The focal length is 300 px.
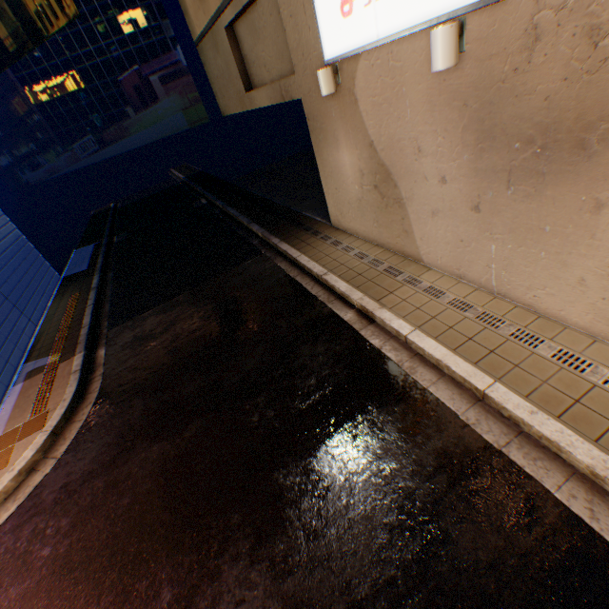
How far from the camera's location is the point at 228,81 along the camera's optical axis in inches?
418

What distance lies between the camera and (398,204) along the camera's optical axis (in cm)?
609

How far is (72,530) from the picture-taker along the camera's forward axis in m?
4.15

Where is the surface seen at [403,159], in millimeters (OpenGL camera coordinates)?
(1755, 2562, -5375)

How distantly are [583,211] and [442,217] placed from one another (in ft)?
6.71

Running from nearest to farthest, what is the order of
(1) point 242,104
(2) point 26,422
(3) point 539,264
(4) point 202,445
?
(3) point 539,264 < (4) point 202,445 < (2) point 26,422 < (1) point 242,104

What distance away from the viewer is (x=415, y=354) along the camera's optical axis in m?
4.82

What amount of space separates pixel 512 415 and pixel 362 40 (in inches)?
222

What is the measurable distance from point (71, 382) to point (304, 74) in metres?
8.36

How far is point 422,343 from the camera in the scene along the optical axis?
15.5ft

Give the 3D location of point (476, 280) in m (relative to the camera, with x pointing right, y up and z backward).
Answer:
(2.99, 0.42, -5.29)

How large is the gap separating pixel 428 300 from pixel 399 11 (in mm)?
4100

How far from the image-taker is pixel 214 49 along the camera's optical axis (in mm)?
10352

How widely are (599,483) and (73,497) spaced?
6.62m

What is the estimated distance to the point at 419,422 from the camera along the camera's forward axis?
3975 mm

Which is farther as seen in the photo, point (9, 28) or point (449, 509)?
point (9, 28)

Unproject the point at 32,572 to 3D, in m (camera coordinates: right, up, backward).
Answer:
(-3.45, -3.40, -3.87)

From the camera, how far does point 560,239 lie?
3.78m

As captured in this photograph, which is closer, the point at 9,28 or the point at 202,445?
the point at 202,445

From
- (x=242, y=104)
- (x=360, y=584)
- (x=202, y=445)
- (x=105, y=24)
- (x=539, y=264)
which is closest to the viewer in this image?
(x=360, y=584)

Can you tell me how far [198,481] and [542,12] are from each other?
6.57 meters

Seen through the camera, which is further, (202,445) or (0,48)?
(0,48)

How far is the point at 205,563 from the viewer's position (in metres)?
3.41
